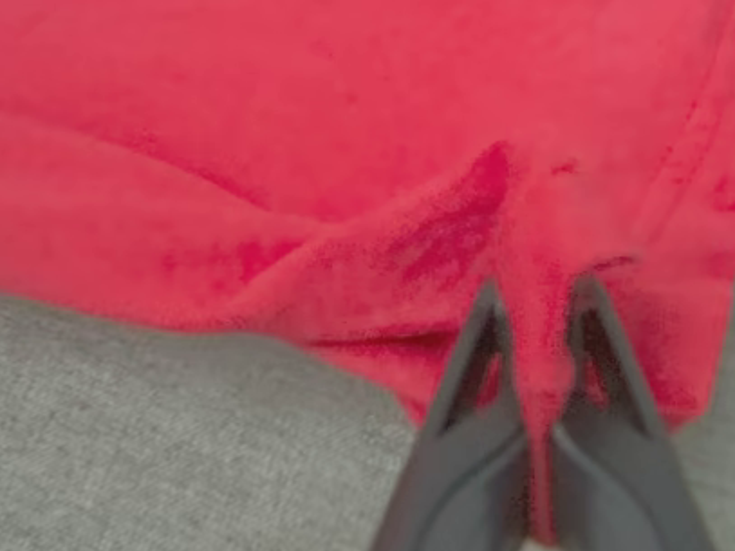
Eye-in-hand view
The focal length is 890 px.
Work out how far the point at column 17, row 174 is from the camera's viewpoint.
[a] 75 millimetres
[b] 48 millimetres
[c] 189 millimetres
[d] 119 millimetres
[c] 189 millimetres
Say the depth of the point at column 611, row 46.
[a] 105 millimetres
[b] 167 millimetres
[b] 167 millimetres
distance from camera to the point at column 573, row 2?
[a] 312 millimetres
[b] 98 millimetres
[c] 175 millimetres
[c] 175 millimetres
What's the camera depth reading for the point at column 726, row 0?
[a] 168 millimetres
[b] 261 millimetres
[a] 168 millimetres
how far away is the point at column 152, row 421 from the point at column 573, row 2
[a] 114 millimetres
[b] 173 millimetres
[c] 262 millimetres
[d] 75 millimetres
[a] 114 millimetres
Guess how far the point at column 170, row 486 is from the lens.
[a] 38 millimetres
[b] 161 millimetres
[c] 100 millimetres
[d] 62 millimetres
[b] 161 millimetres
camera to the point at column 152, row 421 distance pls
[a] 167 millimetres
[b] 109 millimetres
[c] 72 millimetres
[a] 167 millimetres
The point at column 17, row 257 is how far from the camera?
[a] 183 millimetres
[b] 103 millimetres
[a] 183 millimetres
